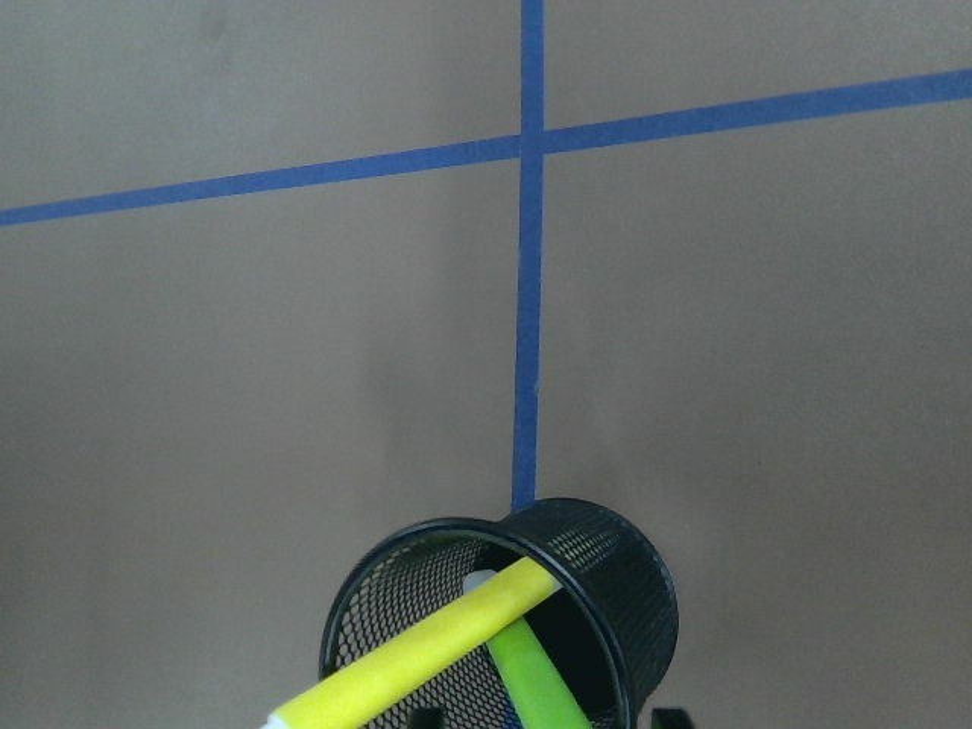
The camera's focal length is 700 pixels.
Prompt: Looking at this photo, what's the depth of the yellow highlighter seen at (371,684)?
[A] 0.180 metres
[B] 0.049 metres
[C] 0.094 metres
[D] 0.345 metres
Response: A

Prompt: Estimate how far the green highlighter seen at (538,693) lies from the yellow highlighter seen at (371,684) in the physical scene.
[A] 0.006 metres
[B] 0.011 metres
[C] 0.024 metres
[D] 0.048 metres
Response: D

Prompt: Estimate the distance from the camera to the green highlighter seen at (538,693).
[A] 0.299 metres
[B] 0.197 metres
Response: B

